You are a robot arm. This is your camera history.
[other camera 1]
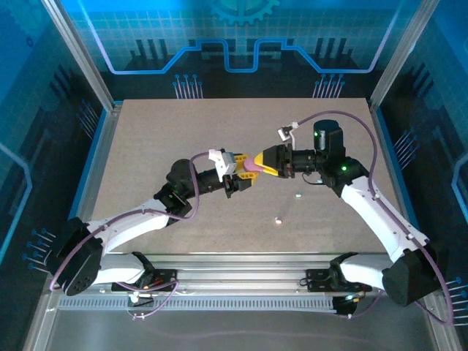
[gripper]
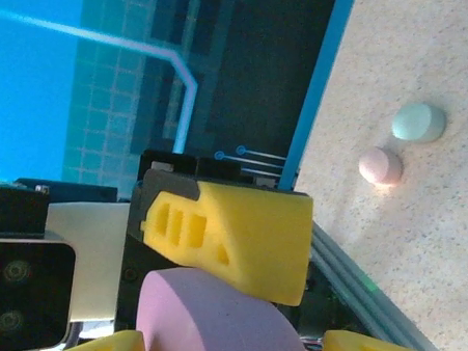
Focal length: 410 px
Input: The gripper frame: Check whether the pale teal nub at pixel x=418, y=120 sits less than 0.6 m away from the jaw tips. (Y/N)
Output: Y
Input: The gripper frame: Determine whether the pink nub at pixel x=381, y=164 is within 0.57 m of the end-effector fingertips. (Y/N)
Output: Y
